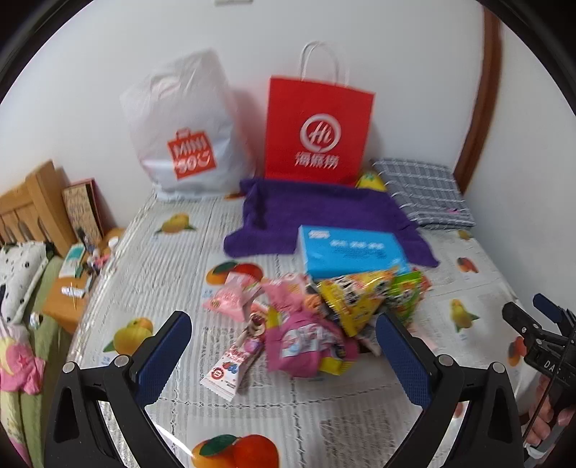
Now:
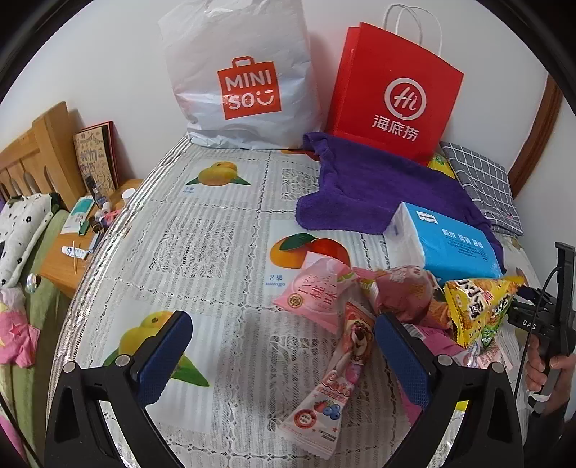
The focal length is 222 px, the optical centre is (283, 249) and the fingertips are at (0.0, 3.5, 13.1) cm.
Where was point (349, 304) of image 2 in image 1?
[253, 304]
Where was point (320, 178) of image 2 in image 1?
[244, 219]
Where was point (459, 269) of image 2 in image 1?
[345, 269]
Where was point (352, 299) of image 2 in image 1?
[256, 300]
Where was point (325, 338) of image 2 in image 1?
[239, 327]
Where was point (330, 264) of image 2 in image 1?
[240, 279]
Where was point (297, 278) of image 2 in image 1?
[219, 290]
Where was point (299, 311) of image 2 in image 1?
[218, 310]
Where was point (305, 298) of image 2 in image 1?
[220, 301]
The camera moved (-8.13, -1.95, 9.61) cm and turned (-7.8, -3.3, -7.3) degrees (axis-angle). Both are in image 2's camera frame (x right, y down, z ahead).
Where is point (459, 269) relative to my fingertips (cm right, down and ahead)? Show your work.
Match in image 1: (345, 269)
Lens distortion: too large to triangulate
Depth ≈ 16.4 cm
Right of the camera ≈ 17.0 cm
Down from the camera ≈ 1.9 cm
Offset = (right, down, depth) − fingertips = (17.0, 1.9, 16.4) − (0.0, 3.5, 13.1) = (17.0, -1.6, 3.3) cm
Would the fingertips close on that exact spot? no
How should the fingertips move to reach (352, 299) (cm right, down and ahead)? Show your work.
Match in image 1: (256, 300)
Lens distortion: small
Without the rotation = (256, 300) rotated by (7.8, 3.3, 7.3) degrees = (265, 266)
Parallax in x = 265 − 352 = -87 px
Pixels from centre = 265 − 283 = -18 px
Depth = (focal length × move right − pixels from centre × move ahead) / parallax = (222 × (-8.13) − (-18) × 9.61) / (-87) = (-1804.86 − (-172.98)) / (-87) = -1631.88 / (-87) = 18.8 cm
Right of the camera ≈ 6.1 cm
Down from the camera ≈ 4.4 cm
Offset = (right, down, depth) − fingertips = (6.1, 4.4, 18.8) − (0.0, 3.5, 13.1) = (6.1, 0.9, 5.7) cm
Would the fingertips close on that exact spot? no
